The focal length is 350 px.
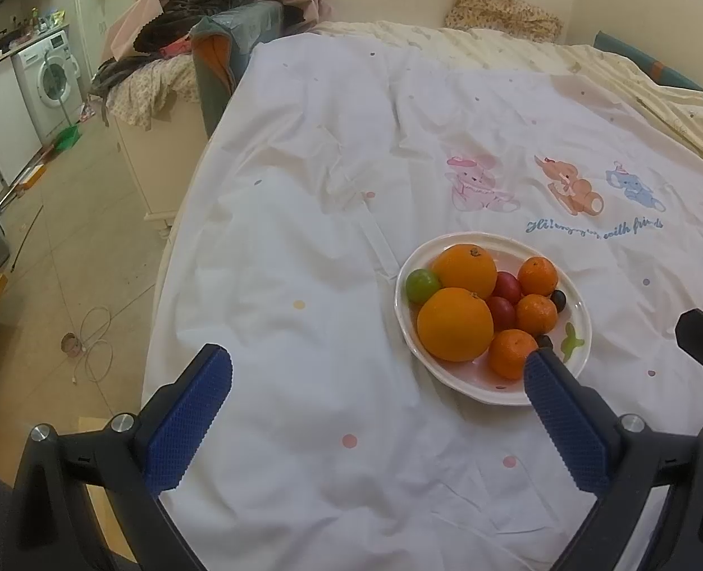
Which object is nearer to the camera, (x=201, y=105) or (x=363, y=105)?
(x=201, y=105)

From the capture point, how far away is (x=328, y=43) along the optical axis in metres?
0.670

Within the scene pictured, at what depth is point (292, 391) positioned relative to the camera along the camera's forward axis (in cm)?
24.5

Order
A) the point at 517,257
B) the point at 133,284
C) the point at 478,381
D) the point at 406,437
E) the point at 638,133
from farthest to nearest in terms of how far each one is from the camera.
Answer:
the point at 133,284 > the point at 638,133 > the point at 517,257 > the point at 478,381 > the point at 406,437

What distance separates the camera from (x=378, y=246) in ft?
1.146

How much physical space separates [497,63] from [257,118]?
0.806 m

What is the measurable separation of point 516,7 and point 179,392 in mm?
1894

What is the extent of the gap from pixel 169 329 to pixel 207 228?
4.80 inches

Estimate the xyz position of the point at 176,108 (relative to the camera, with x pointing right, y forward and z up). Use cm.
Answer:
(-41.4, 64.9, 39.3)

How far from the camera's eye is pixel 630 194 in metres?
0.421

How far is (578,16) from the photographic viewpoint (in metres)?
1.106

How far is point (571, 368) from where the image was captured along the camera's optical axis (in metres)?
0.252

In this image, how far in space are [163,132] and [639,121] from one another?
1196mm

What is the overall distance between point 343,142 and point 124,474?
1.561ft

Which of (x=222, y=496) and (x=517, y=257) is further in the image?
(x=517, y=257)

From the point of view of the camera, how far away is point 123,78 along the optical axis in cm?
55.5

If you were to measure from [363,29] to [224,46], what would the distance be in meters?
0.640

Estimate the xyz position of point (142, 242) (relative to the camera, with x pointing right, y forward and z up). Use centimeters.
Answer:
(-71.1, 101.6, 12.6)

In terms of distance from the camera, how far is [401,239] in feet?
1.174

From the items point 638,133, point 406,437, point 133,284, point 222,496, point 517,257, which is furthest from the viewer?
point 133,284

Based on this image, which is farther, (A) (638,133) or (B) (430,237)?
(A) (638,133)

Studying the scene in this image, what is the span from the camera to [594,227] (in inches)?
15.46

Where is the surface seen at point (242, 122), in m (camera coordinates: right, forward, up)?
(-0.154, 0.419, 0.219)
